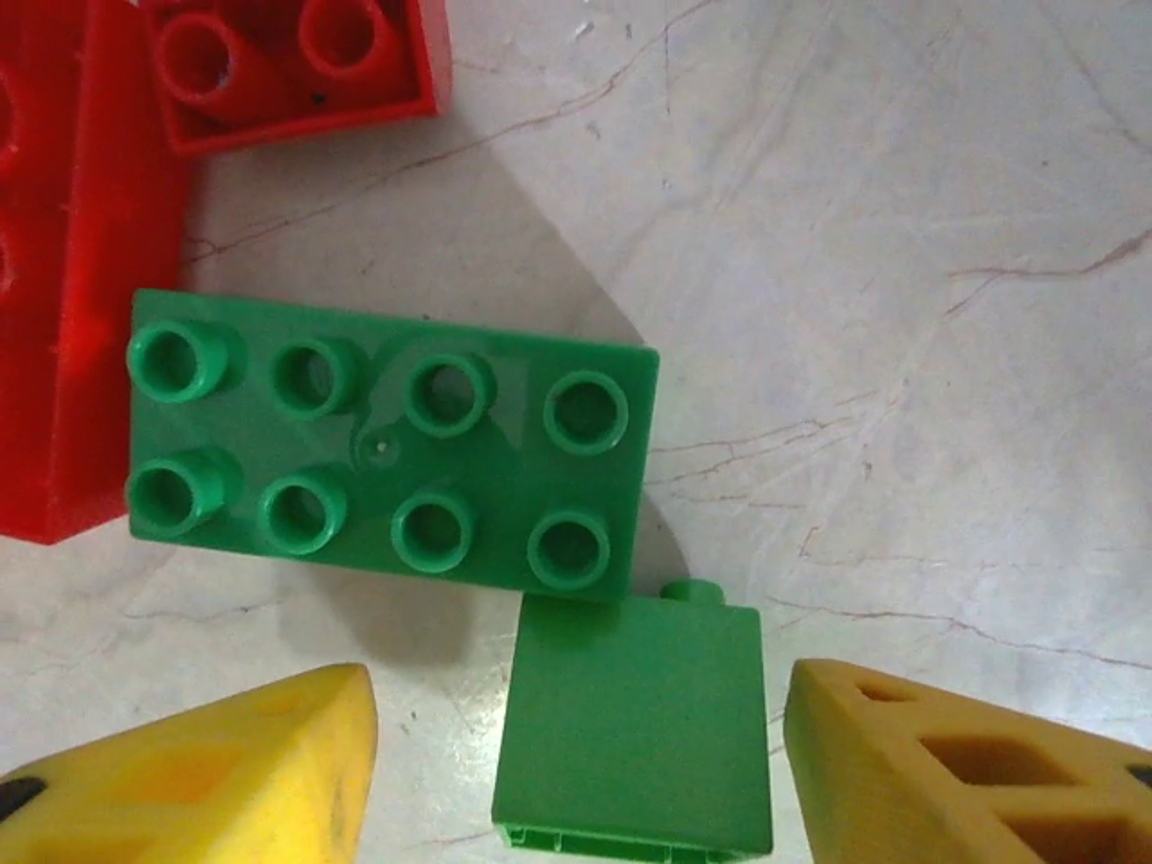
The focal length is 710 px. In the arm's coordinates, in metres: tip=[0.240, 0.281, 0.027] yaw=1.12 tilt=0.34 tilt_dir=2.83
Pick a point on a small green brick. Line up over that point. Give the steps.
Small green brick: at (634, 729)
Spot straight below the gripper: (578, 701)
Error right in the image: about 0.006 m
Error up in the image: about 0.001 m
Image right, in the arm's axes = (cos(yaw), sin(yaw)) = (cos(1.12), sin(1.12)) = (0.436, 0.900)
Image up, in the arm's axes = (-sin(yaw), cos(yaw)) = (-0.900, 0.436)
Move = error right * image right + error up * image up = 0.006 * (0.436, 0.900) + 0.001 * (-0.900, 0.436) = (0.002, 0.006) m
Goal = tip + move = (0.240, 0.281) + (0.002, 0.006) = (0.242, 0.287) m
Distance to move = sqrt(0.002^2 + 0.006^2) = 0.006 m
Lined up before moving (within 0.02 m)? 0.006 < 0.02, so yes
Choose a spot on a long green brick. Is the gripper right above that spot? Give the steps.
Long green brick: at (387, 468)
Spot straight below the gripper: (578, 701)
Error right in the image: about -0.022 m
Error up in the image: about 0.032 m
Image right, in the arm's axes = (cos(yaw), sin(yaw)) = (cos(1.12), sin(1.12)) = (0.436, 0.900)
Image up, in the arm's axes = (-sin(yaw), cos(yaw)) = (-0.900, 0.436)
Move = error right * image right + error up * image up = -0.022 * (0.436, 0.900) + 0.032 * (-0.900, 0.436) = (-0.038, -0.006) m
Goal = tip + move = (0.240, 0.281) + (-0.038, -0.006) = (0.202, 0.275) m
Distance to move = sqrt((-0.038)^2 + (-0.006)^2) = 0.038 m
Lined up (within 0.02 m)? 0.038 >= 0.02, so no
